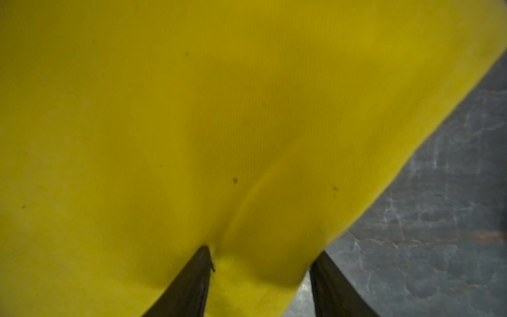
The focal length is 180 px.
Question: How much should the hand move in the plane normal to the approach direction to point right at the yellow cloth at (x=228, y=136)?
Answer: 1.4 centimeters to the left, 5.4 centimeters up

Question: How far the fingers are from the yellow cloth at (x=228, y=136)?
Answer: approx 6.2 centimeters

